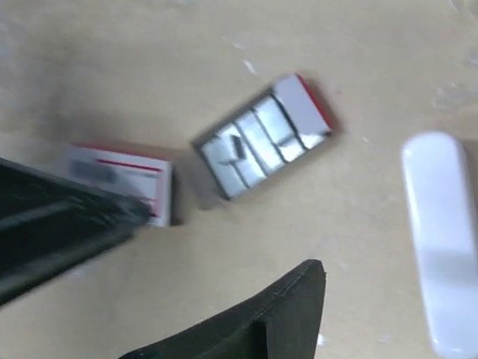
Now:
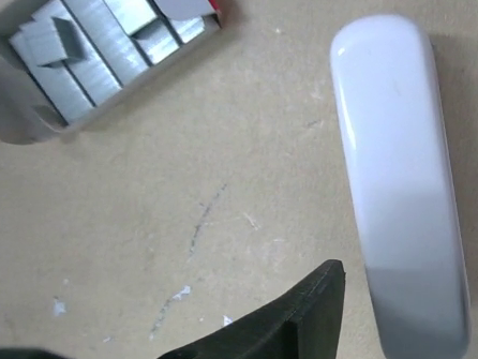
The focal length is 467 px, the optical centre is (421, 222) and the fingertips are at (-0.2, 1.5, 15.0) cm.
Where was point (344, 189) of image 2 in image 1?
[407, 241]
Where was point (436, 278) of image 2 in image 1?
[468, 296]
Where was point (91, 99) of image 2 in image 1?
[246, 183]
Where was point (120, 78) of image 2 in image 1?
[266, 171]
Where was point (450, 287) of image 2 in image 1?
[477, 302]
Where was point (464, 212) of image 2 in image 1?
out of view
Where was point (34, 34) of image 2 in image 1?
[217, 144]
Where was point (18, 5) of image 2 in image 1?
[210, 128]
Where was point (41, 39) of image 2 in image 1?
[220, 147]
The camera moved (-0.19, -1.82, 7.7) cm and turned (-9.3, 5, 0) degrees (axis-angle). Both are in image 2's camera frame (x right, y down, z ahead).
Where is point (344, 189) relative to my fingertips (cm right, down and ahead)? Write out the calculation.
Same point in image 1: (407, 241)
Lens distortion: small
Without the rotation = (407, 241) rotated by (9.3, -5, 0) degrees = (366, 165)
Shift in y = 165 - 189 = -24 px
Pixels from centre = 165 - 222 = -57 px
Depth = (focal length * move down - pixels from centre * move ahead) / shift = (467 * (-1.82) - (-57) * 7.7) / (-24) = (-849.94 - (-438.9)) / (-24) = -411.04 / (-24) = 17.1 cm
Right of the camera = (x - centre x) * depth / focal length = (344 - 421) * 17.1 / 467 = -2.8 cm
Down from the camera = (y - centre y) * depth / focal length = (189 - 222) * 17.1 / 467 = -1.2 cm
Offset = (right, down, depth) - fingertips = (-2.8, -1.2, 17.1) - (-0.2, 1.5, 15.0) = (-2.6, -2.7, 2.1) cm
If I closed now, would that point be between the fingertips? no
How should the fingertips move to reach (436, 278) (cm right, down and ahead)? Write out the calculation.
Same point in image 1: (468, 296)
Lens distortion: small
Without the rotation = (468, 296) rotated by (9.3, -5, 0) degrees = (427, 219)
Shift in y = 219 - 278 = -59 px
Pixels from centre = 219 - 222 = -3 px
Depth = (focal length * move down - pixels from centre * move ahead) / shift = (467 * (-1.82) - (-3) * 7.7) / (-59) = (-849.94 - (-23.1)) / (-59) = -826.84 / (-59) = 14.0 cm
Right of the camera = (x - centre x) * depth / focal length = (436 - 421) * 14.0 / 467 = 0.4 cm
Down from the camera = (y - centre y) * depth / focal length = (278 - 222) * 14.0 / 467 = 1.7 cm
Offset = (right, down, depth) - fingertips = (0.4, 1.7, 14.0) - (-0.2, 1.5, 15.0) = (0.6, 0.2, -1.0) cm
If I closed now, would that point be between the fingertips? yes
